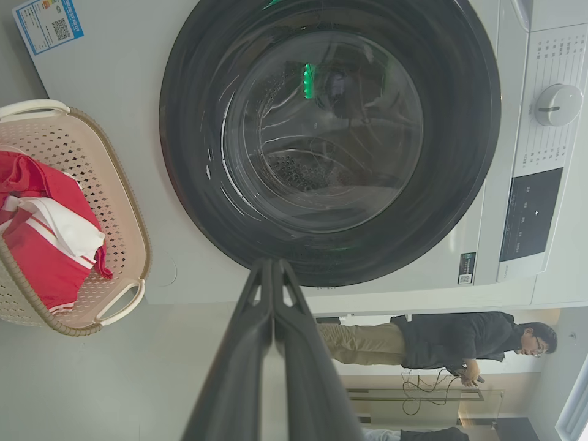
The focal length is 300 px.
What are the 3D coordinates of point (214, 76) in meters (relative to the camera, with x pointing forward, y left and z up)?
(0.378, 0.101, 0.182)

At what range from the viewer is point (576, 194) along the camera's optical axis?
498 millimetres

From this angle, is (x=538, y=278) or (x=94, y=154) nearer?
(x=94, y=154)

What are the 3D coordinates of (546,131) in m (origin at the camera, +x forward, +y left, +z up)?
(0.443, -0.354, 0.125)

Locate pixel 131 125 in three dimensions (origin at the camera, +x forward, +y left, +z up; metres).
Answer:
(0.425, 0.238, 0.140)

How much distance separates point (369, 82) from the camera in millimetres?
400

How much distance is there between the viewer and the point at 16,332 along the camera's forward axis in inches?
14.72

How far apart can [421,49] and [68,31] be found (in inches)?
17.92

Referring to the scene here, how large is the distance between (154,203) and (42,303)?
245mm

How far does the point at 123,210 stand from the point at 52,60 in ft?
0.76

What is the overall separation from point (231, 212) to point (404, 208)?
0.25 meters

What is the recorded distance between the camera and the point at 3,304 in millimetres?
267

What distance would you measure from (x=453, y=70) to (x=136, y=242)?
48.2 cm

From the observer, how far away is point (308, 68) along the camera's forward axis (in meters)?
0.40

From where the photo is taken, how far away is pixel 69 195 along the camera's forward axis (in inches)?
13.25

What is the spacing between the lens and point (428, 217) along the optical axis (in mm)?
427

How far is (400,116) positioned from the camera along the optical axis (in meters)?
0.41

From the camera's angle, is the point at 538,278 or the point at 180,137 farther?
the point at 538,278

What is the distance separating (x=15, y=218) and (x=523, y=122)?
63.2 centimetres

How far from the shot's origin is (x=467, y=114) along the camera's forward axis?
1.230 ft

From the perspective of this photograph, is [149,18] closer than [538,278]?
Yes
